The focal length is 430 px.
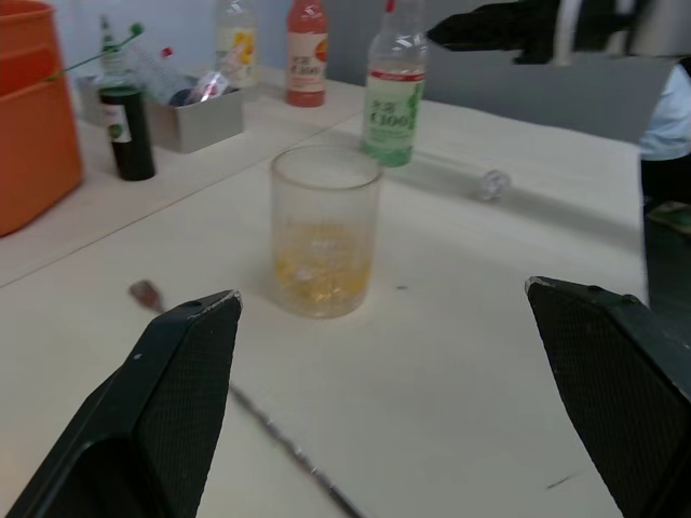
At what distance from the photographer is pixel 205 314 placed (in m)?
0.08

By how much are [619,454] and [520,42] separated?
1.185 feet

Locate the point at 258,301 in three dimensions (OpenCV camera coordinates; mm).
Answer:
(-57, 28, 284)

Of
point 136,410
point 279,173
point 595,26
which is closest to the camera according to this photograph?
point 136,410

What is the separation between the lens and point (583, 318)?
79mm

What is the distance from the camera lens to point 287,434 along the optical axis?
20.4 centimetres

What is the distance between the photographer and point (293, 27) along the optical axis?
0.60 metres

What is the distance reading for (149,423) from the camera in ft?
0.19

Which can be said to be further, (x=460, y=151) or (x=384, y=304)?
(x=460, y=151)

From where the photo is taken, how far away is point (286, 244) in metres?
0.26

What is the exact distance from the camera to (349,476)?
190mm

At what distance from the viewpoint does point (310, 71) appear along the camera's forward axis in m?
0.62

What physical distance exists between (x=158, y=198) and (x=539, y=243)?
0.35 meters

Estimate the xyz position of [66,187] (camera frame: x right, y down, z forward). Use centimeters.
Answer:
(-24.5, -6.4, 37.2)

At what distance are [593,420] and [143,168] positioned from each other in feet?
1.40

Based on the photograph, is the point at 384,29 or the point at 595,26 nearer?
the point at 595,26

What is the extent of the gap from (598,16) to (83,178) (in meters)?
0.47

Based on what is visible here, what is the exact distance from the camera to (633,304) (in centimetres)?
7.4

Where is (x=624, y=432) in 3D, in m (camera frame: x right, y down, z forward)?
(0.045, 0.028, 0.068)

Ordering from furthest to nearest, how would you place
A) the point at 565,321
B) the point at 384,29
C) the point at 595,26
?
the point at 384,29 > the point at 595,26 > the point at 565,321

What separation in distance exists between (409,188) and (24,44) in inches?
13.42

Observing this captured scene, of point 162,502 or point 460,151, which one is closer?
point 162,502

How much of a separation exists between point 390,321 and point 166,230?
200 millimetres
